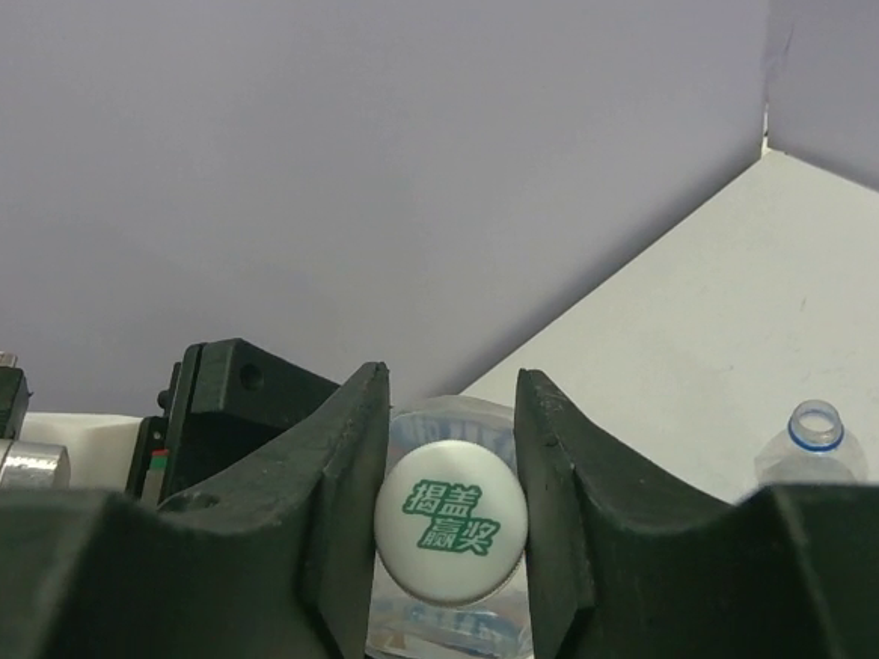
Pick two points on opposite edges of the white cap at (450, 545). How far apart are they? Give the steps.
Actual size ≈ 2.9 cm
Edges: (450, 441), (450, 605)
Apparent size = 605 - 441 = 164 px
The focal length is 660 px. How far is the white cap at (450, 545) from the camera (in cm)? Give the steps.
Distance from the camera = focal length * actual size / apparent size = 660 * 2.9 / 164 = 11.7 cm
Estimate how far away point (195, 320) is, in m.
0.547
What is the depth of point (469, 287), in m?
0.707
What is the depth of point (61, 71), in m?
0.408
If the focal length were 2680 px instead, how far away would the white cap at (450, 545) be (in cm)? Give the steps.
Distance from the camera = focal length * actual size / apparent size = 2680 * 2.9 / 164 = 47.4 cm
